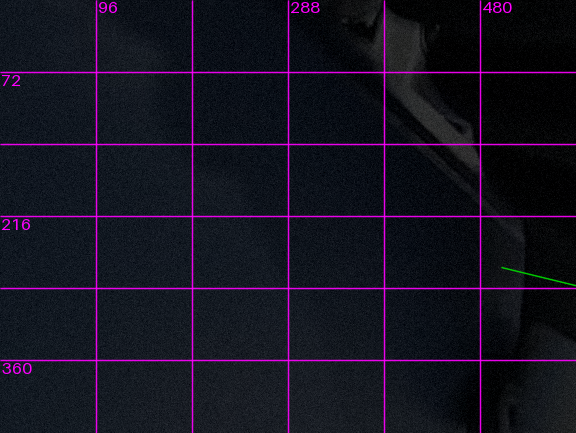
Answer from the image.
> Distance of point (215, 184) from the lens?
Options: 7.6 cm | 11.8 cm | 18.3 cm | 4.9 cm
7.6 cm
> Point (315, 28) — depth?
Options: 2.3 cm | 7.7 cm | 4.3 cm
7.7 cm
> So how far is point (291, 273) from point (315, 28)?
2.7 cm.
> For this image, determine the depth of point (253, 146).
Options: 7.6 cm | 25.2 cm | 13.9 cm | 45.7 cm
7.6 cm
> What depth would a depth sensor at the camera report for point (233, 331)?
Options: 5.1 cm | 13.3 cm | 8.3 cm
8.3 cm
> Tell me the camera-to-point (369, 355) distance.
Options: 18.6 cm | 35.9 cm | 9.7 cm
9.7 cm
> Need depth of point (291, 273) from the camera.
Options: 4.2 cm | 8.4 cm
8.4 cm
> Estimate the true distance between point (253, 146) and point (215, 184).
0.6 cm.
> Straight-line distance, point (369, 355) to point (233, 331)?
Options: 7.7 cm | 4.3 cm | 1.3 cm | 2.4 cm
2.4 cm
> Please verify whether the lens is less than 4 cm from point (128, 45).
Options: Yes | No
No
